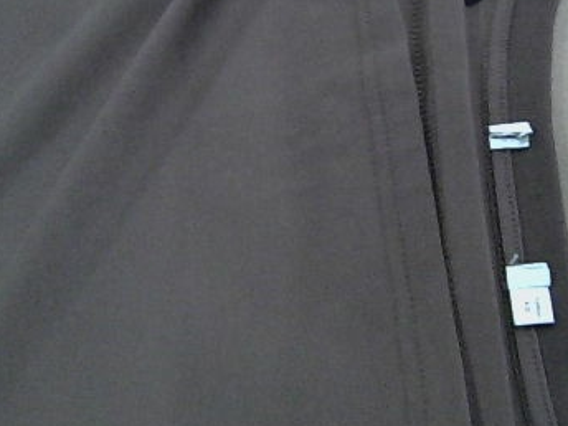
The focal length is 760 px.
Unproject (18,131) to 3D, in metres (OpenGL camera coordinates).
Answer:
(-0.115, 0.036, -0.345)

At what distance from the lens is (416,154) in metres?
0.264

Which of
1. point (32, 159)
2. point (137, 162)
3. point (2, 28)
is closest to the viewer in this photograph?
point (137, 162)

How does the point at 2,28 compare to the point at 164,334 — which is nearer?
the point at 164,334

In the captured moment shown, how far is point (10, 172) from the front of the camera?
0.342m

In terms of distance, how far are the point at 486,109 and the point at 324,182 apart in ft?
0.209

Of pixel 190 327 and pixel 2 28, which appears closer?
pixel 190 327

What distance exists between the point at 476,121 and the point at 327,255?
0.070 m

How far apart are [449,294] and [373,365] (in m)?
0.034

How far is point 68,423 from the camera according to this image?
0.971 feet

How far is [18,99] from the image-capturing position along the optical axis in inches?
13.71

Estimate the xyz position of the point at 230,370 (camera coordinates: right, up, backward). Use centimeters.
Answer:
(-1.8, -5.5, -27.4)

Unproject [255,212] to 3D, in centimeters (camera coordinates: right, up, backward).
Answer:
(-1.1, 0.0, -28.8)

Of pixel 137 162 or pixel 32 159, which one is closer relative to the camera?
pixel 137 162

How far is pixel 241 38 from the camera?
1.028 ft

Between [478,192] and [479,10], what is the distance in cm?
7.2

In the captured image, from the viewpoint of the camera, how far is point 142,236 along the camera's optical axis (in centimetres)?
30.6

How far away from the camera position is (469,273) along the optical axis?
0.801ft

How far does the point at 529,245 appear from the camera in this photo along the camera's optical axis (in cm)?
24.1

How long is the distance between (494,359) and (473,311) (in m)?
0.016

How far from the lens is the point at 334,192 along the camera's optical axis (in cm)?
27.5

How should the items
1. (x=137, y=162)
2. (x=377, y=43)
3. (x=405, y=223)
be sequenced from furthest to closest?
(x=137, y=162)
(x=377, y=43)
(x=405, y=223)

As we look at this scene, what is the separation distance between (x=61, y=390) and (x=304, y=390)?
0.325 feet
